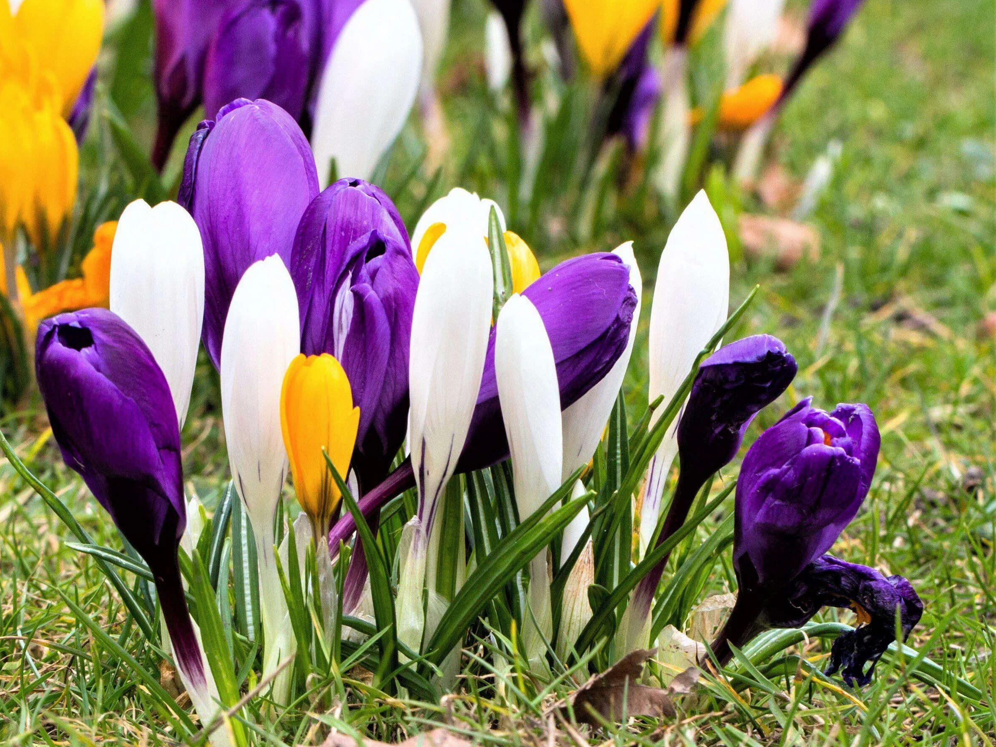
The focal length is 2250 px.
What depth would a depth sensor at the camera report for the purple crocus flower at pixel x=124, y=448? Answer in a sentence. The depth of the purple crocus flower at pixel x=124, y=448 is 50.1 cm.
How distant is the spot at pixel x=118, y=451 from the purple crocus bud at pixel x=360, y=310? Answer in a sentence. Between the purple crocus bud at pixel x=360, y=310 and the spot at pixel x=118, y=451, the distance is 6.3 cm.
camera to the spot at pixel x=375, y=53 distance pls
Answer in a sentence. The z-distance from the camera to the spot at pixel x=375, y=53 is 63.5 cm.
